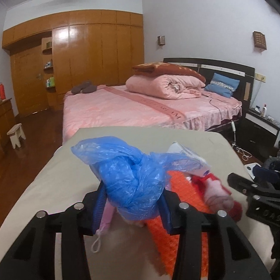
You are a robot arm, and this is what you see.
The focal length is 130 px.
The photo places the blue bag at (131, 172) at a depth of 102mm.
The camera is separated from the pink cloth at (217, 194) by 160mm.
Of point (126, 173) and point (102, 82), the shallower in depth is point (126, 173).
